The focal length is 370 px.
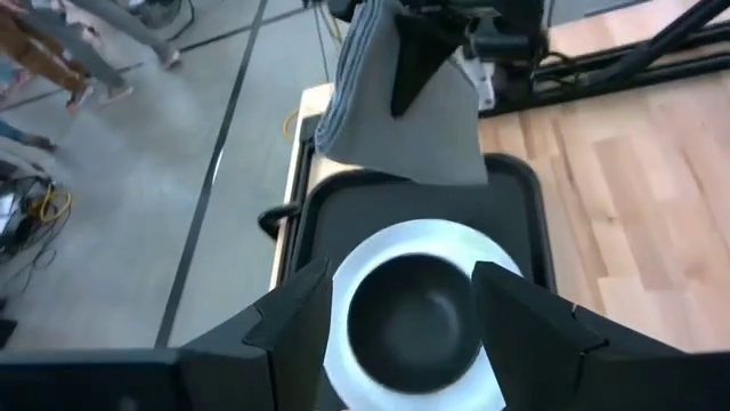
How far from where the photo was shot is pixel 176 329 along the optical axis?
1.67 m

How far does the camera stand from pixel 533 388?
0.07 m

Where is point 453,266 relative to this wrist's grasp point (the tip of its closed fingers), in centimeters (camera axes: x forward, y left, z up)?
(32.6, -9.0, -4.9)

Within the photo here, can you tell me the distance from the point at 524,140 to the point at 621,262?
21.5 centimetres

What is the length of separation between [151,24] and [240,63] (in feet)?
4.58

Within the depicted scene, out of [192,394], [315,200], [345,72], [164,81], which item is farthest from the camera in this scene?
[164,81]

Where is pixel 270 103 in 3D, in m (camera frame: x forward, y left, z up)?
(2.236, 0.590, 0.642)

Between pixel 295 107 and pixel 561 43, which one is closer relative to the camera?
pixel 561 43

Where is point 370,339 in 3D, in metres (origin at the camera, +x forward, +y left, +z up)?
(0.426, -0.002, -0.150)

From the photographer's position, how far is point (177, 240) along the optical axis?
194.2cm

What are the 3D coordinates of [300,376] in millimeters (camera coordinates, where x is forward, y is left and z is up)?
(73, 13, -33)

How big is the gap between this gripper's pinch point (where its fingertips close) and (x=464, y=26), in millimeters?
245

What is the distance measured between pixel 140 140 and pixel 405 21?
109.37 inches

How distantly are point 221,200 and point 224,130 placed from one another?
1.764ft

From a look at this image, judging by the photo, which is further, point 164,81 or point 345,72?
point 164,81

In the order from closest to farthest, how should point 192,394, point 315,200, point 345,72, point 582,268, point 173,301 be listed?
point 192,394 < point 345,72 < point 582,268 < point 315,200 < point 173,301

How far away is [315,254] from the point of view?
0.58 m

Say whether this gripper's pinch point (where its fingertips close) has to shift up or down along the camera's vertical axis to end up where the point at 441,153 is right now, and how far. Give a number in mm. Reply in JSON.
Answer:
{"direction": "up", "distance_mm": 75}

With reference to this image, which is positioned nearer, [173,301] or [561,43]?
[561,43]

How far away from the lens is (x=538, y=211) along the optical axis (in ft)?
1.56

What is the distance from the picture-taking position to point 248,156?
207.1 cm

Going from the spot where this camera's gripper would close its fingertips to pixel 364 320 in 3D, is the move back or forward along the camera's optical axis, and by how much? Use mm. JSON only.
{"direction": "forward", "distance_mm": 326}

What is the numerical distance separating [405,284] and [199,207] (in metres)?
1.83

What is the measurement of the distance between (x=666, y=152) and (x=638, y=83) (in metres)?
0.12

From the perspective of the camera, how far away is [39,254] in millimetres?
2281

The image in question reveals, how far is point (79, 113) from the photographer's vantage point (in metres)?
3.04

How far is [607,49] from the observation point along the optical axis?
1.873 feet
